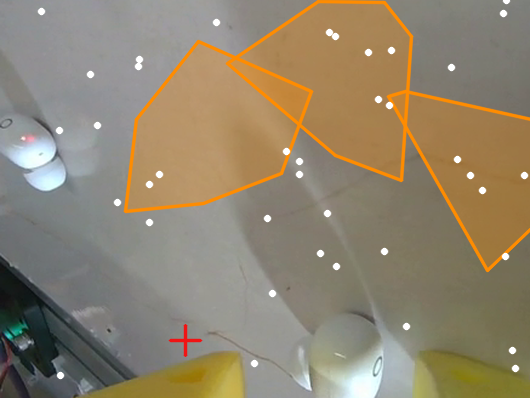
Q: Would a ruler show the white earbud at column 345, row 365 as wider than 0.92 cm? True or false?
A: true
